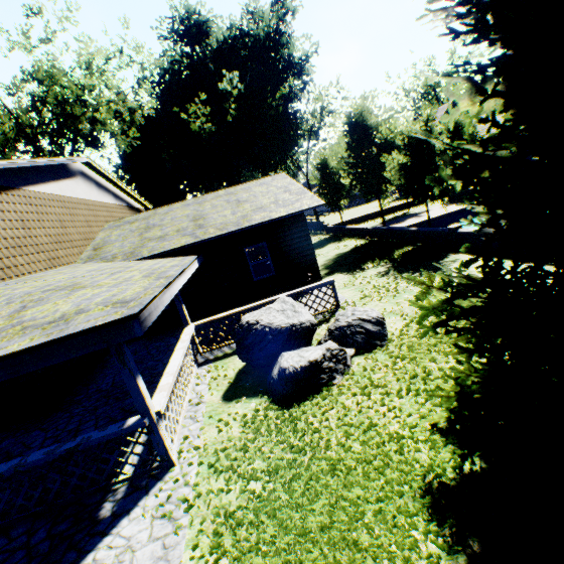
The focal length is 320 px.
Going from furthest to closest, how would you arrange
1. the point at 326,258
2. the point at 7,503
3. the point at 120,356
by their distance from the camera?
the point at 326,258, the point at 7,503, the point at 120,356

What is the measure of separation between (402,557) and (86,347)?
4656mm

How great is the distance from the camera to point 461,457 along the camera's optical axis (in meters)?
3.87

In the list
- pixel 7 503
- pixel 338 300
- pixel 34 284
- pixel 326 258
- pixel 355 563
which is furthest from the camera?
pixel 326 258

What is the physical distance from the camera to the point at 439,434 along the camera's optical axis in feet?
15.2

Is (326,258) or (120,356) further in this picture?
(326,258)

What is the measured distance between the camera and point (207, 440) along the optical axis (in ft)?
20.3

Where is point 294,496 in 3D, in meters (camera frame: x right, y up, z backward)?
(0.18, -2.94, -4.35)

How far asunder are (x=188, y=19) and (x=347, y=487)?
6395 centimetres

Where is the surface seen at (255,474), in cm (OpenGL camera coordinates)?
(-40, -299, -494)

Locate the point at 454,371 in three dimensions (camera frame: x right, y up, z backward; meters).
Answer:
(2.01, -1.04, -3.65)

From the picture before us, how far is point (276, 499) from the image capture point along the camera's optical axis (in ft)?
14.4

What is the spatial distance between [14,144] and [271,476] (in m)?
38.5

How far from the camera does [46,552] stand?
15.7ft

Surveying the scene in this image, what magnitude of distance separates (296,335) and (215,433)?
2.79 m

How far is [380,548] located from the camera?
3417mm

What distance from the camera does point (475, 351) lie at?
396 centimetres

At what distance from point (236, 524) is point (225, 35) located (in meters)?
64.1

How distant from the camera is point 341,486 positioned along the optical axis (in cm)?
428

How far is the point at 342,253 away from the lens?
20.7m

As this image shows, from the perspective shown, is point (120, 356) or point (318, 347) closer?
point (120, 356)

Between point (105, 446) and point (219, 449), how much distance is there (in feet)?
6.32

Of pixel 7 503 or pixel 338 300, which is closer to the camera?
pixel 7 503
